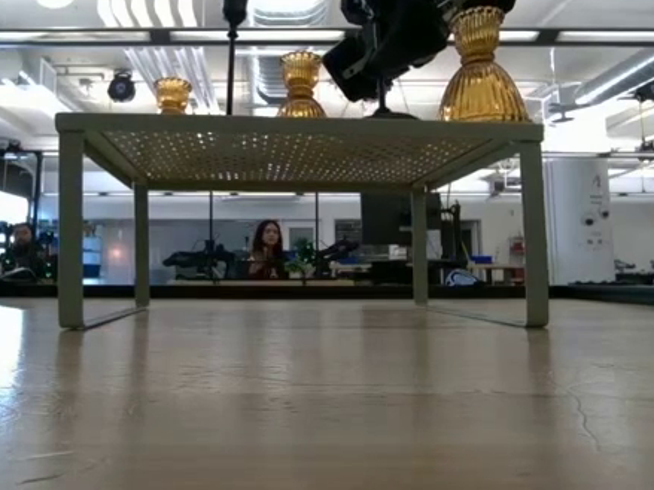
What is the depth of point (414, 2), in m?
0.42
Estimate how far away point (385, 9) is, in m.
0.48
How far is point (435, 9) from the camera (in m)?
0.43
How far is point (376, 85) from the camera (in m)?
0.51
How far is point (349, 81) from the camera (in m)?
0.54
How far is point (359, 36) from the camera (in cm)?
46.9
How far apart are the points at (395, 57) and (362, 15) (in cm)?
16.7
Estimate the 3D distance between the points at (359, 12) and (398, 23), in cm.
14.5
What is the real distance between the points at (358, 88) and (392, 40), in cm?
11.4
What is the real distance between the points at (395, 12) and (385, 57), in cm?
5.1
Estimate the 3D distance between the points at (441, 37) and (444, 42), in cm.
0.5
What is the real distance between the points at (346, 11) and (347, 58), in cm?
8.3
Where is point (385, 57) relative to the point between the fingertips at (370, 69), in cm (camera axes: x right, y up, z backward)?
1.3, 1.1, -0.2
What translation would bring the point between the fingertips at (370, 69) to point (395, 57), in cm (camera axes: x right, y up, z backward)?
2.3, 1.2, -0.6
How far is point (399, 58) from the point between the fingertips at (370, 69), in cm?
3.1
